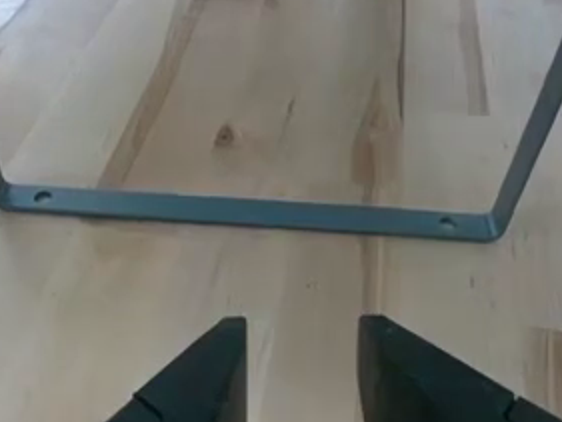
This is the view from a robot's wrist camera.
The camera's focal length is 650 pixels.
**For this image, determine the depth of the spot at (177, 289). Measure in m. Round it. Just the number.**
0.24

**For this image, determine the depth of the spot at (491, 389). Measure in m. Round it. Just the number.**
0.08

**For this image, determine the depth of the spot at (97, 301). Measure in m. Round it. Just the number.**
0.24

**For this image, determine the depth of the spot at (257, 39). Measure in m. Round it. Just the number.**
0.37

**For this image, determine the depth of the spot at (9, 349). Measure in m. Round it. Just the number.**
0.22

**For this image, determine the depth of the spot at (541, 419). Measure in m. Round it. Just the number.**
0.07

